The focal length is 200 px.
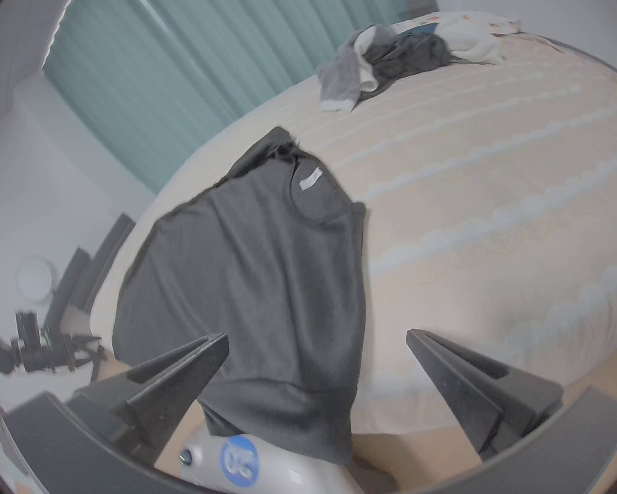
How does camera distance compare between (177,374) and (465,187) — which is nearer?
(177,374)

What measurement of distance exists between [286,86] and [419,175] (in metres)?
1.669

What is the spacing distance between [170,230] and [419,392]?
53.7 centimetres

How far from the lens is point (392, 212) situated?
15.4cm

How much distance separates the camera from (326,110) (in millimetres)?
371

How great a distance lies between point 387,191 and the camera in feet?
0.553

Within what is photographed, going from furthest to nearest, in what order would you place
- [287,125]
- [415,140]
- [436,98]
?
1. [287,125]
2. [436,98]
3. [415,140]

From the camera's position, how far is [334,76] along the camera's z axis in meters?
0.321

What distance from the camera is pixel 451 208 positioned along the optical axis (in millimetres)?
127

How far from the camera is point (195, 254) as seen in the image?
28.5cm

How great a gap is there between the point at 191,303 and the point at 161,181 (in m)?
2.680

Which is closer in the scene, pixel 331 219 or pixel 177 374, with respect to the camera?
pixel 177 374

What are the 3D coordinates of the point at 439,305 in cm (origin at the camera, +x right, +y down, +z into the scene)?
(7.8, 3.6, 10.1)

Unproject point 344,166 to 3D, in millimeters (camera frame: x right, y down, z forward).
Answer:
(43, -96, 223)

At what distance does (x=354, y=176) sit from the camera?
0.667 ft

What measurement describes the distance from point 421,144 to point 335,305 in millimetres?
192

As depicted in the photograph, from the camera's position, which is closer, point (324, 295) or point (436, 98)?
point (324, 295)

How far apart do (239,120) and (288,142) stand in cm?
115.1

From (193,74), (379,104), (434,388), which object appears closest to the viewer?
(434,388)

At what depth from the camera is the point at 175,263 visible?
30.6cm

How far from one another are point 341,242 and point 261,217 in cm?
12.4

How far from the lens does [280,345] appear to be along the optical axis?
0.135m

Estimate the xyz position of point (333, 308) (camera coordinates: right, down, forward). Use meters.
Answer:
(0.017, 0.042, 0.132)
